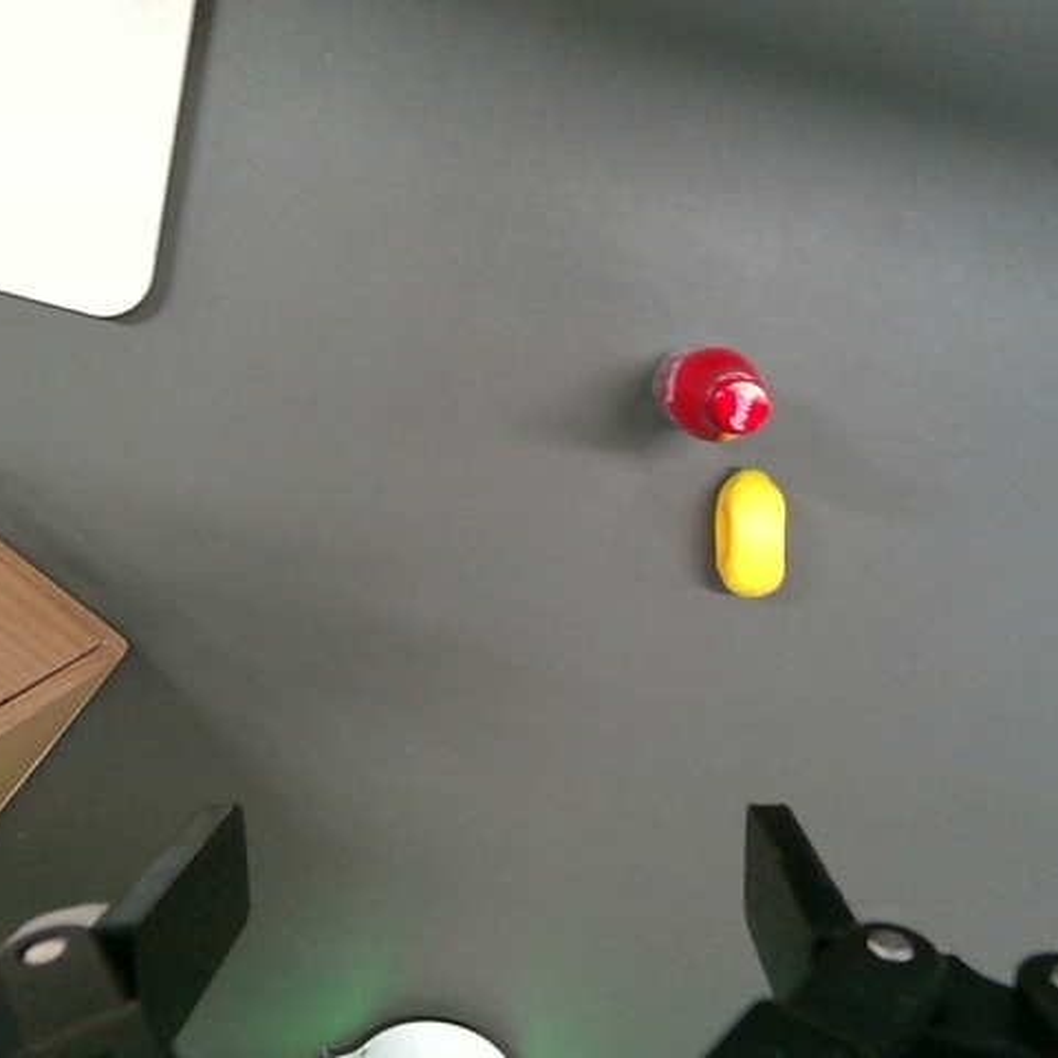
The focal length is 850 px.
- the red cap at (737, 402) width across: 2.8 centimeters.
